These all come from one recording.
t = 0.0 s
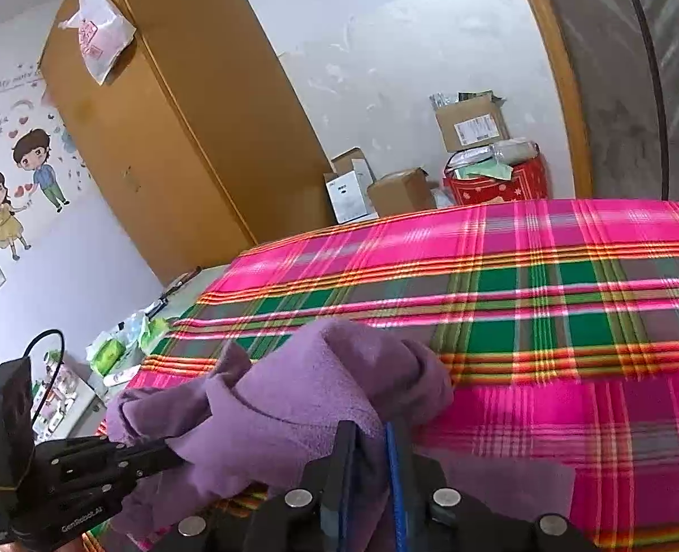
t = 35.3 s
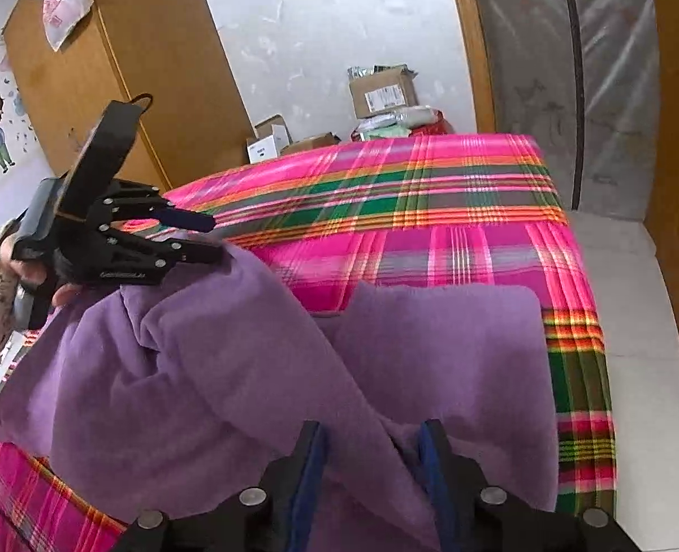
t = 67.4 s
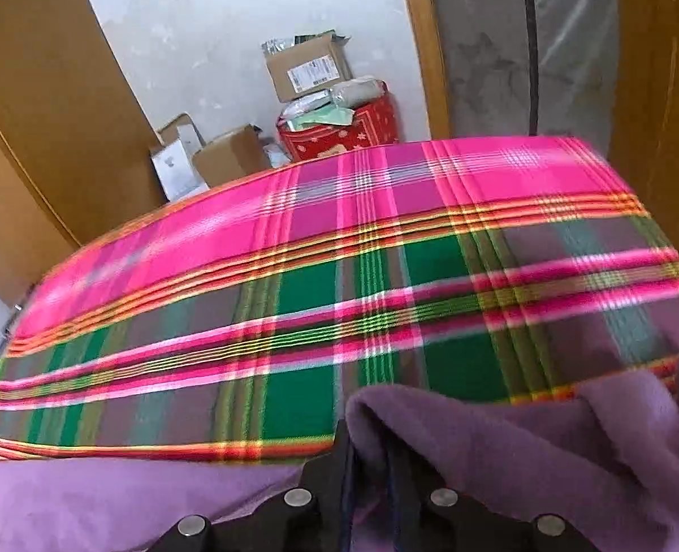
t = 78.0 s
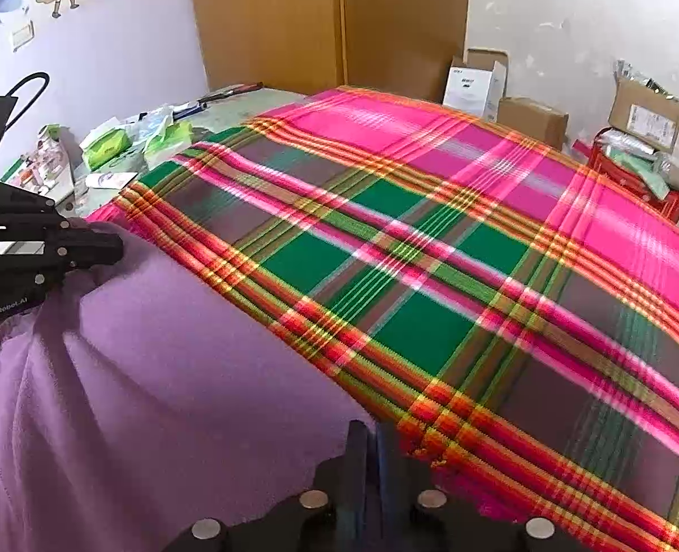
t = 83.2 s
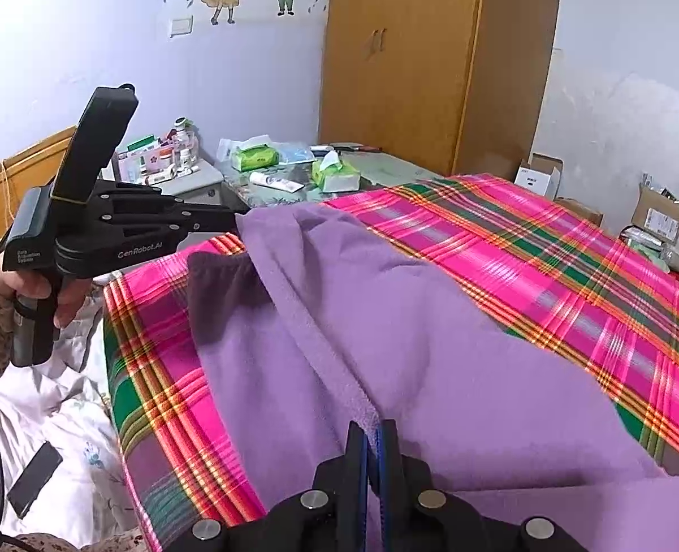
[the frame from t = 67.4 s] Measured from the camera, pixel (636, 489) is 8 cm away.
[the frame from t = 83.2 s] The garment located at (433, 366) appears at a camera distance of 22 cm.
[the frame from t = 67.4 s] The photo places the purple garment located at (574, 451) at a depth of 10 cm.
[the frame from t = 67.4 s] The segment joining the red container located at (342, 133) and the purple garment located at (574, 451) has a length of 86 cm.
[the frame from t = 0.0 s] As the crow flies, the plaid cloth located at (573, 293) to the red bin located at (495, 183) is 75 cm.
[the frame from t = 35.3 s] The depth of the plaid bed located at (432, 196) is 33 cm.
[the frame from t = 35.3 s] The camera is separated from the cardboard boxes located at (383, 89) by 107 cm.
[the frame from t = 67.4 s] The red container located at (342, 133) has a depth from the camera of 84 cm.
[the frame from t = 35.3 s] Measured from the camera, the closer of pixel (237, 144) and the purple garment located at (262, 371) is the purple garment located at (262, 371).
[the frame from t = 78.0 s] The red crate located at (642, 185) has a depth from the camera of 56 cm.
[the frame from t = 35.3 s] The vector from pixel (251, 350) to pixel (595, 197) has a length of 177 cm.
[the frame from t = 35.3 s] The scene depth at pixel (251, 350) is 17 cm.
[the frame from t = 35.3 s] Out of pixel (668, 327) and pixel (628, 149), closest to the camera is pixel (668, 327).
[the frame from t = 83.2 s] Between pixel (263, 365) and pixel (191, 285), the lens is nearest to pixel (263, 365).
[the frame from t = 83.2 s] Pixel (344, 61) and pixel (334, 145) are 43 cm apart.
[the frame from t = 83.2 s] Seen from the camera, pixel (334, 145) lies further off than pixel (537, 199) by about 73 cm.
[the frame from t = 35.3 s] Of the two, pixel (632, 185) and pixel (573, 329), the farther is pixel (632, 185).
